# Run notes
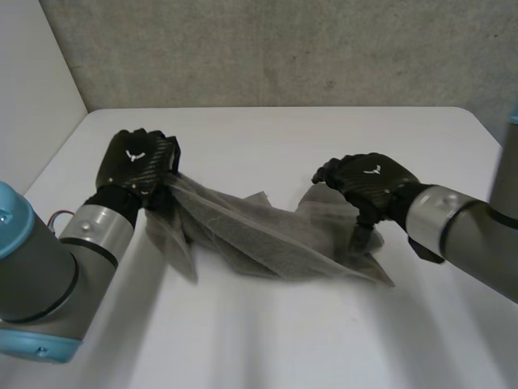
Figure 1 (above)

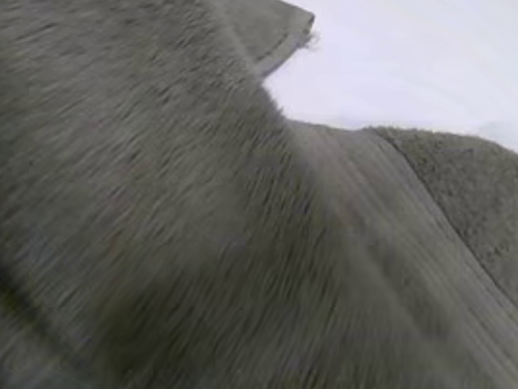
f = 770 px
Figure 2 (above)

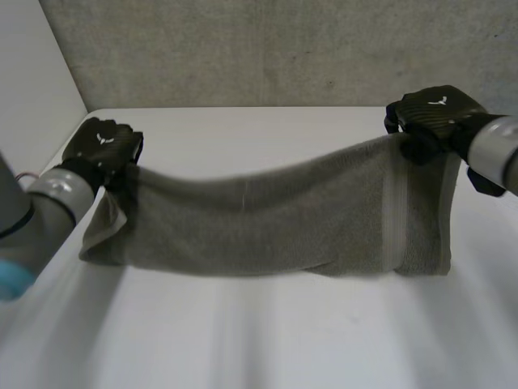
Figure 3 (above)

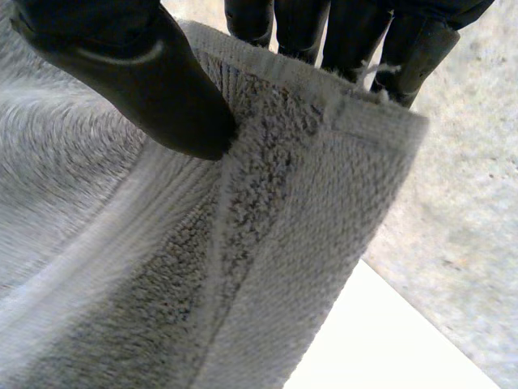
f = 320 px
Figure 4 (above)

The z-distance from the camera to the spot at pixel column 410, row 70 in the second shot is forty-five centimetres.
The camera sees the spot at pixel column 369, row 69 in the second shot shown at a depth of forty-four centimetres.
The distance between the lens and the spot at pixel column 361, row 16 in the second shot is forty-seven centimetres.
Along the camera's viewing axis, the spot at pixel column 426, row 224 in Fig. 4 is fifty-seven centimetres out.
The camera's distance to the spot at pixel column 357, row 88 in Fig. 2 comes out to forty-three centimetres.
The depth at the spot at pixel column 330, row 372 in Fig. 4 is forty-one centimetres.
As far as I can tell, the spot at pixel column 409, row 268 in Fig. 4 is sixty centimetres from the camera.
